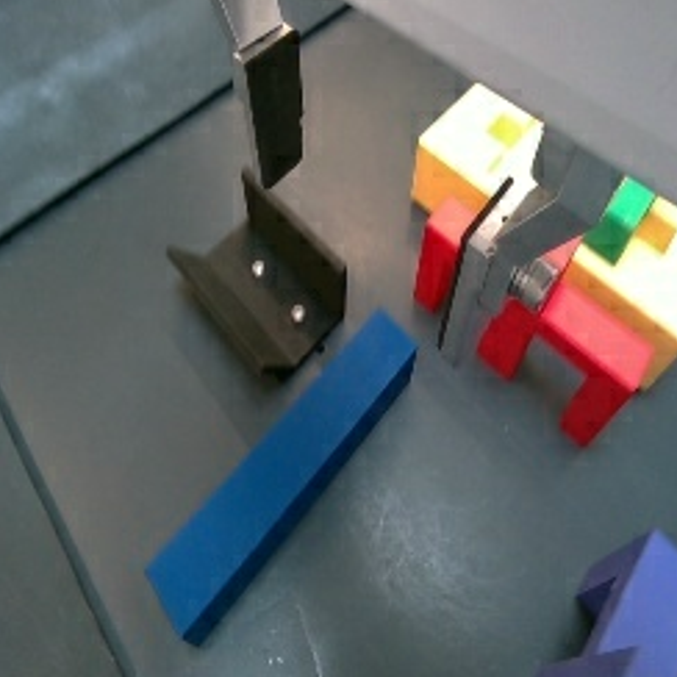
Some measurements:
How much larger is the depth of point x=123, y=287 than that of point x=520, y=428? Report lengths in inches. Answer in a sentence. From the camera, point x=123, y=287 is more distant than point x=520, y=428 by 2.1 inches.
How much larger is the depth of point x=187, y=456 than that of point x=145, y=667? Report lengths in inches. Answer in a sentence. From the camera, point x=187, y=456 is more distant than point x=145, y=667 by 2.2 inches.
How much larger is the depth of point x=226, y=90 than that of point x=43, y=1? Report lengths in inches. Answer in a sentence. From the camera, point x=226, y=90 is more distant than point x=43, y=1 by 3.7 inches.
